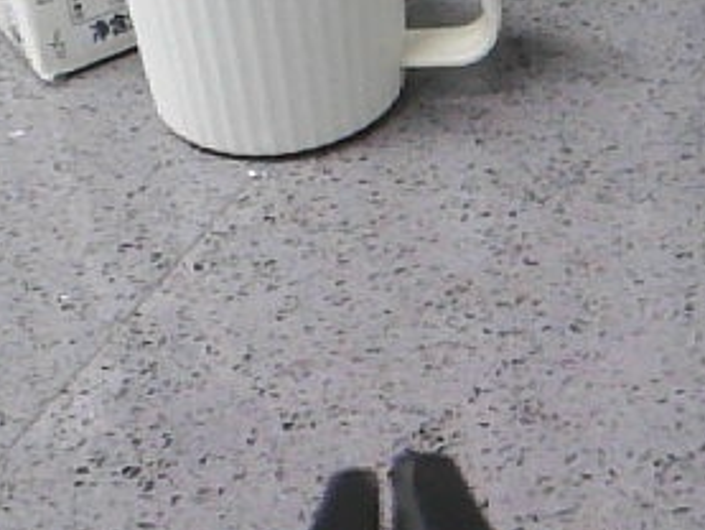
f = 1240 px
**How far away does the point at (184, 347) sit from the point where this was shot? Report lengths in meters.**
Roughly 0.288 meters

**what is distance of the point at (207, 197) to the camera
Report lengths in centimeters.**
Roughly 33.3 centimeters

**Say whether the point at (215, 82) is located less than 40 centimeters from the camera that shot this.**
Yep

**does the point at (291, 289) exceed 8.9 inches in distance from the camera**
Yep

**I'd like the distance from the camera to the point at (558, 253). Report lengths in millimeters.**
Roughly 301 millimeters

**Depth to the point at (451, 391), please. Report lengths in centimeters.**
Roughly 26.8 centimeters

